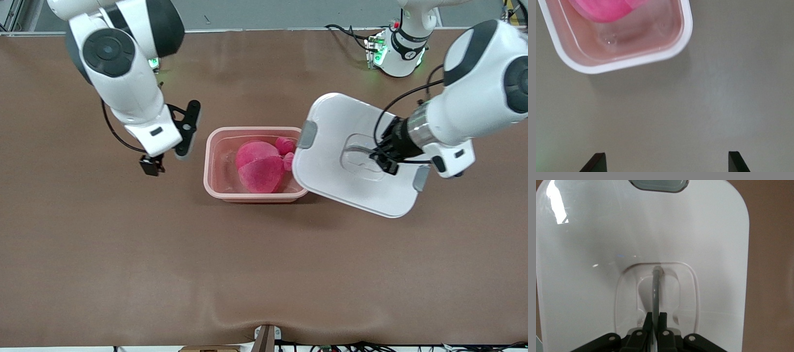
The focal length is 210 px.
With respect to the fingers, the tub at column 683, row 31 is located on the right.
In the end effector frame, the vertical misalignment between the approach axis and the tub at column 683, row 31 is 119 millimeters up.
